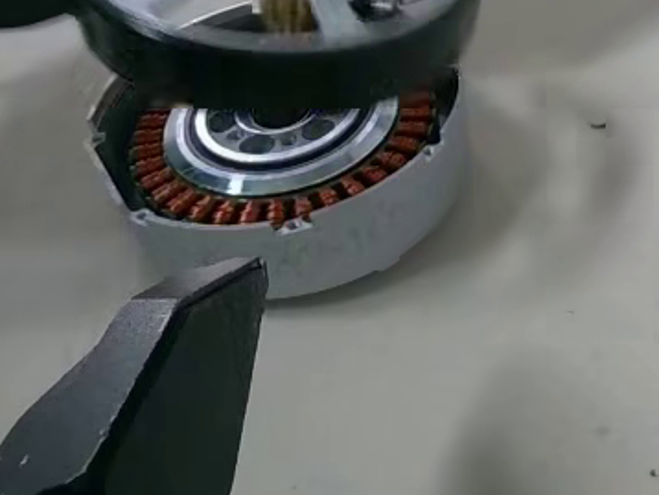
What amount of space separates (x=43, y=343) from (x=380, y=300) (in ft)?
0.277

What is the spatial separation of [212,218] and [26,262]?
6.8cm

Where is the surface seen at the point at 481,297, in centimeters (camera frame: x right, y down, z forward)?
(3.6, 1.2, 16.9)

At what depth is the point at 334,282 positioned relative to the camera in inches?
6.89

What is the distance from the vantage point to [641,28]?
22.4 cm

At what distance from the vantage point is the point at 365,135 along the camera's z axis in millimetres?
178

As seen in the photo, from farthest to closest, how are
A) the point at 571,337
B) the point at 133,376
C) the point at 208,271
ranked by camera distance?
the point at 571,337 → the point at 208,271 → the point at 133,376

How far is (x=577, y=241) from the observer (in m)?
0.173

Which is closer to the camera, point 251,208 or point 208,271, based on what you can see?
point 208,271

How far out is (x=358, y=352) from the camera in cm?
16.7

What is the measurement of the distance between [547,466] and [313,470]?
0.153 feet

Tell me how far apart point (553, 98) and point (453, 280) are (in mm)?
73

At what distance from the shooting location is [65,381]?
2.78 inches

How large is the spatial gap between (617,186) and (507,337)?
0.054 metres

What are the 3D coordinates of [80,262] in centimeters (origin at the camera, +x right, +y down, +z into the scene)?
(-6.7, 0.4, 20.6)

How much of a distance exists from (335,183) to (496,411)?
63 millimetres

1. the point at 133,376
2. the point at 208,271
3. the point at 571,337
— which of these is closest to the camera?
the point at 133,376

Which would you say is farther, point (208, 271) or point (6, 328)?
point (6, 328)

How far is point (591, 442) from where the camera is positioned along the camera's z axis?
0.464ft

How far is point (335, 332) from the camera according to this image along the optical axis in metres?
0.171

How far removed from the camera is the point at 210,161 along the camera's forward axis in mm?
184

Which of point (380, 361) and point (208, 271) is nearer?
point (208, 271)

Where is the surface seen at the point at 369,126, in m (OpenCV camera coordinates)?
(0.010, -0.030, 0.180)
